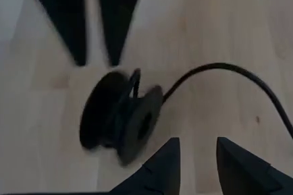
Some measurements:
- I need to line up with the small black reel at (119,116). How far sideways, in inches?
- Close to 2.0 in to the left.
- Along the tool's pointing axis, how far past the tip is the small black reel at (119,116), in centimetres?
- 4.5 cm in the pointing direction.
